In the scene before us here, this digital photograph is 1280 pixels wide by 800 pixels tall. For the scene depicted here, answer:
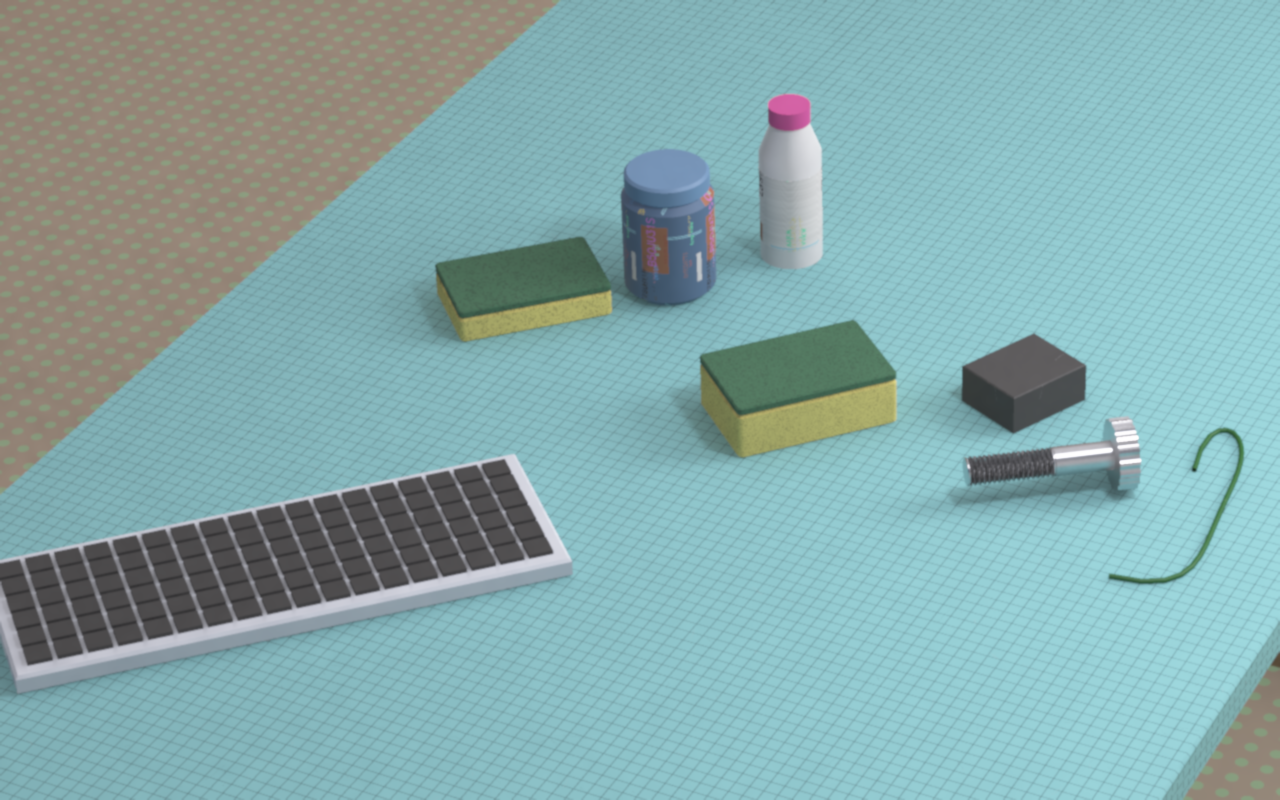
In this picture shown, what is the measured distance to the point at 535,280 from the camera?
2.843 metres

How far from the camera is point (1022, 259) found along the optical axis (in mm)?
2893

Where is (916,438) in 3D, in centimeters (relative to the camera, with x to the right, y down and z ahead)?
(18.4, 2.6, 270.7)

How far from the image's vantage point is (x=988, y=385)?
8.887 feet

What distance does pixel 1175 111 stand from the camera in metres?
3.064

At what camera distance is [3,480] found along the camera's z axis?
418.4 cm

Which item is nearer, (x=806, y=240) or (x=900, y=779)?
(x=900, y=779)

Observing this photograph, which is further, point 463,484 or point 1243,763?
point 1243,763

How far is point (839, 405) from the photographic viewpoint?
269.8 centimetres

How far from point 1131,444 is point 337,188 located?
216.5 cm

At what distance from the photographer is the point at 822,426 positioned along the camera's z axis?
106.36 inches

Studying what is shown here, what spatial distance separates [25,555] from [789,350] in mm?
527

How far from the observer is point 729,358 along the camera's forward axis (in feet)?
8.933

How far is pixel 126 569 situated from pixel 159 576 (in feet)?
0.078

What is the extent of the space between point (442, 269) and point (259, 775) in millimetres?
542

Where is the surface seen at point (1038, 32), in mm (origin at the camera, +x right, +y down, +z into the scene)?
(312, -287, 3177)

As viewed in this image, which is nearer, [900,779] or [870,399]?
[900,779]

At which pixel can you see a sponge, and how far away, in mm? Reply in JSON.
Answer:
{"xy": [523, 288], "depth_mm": 2835}
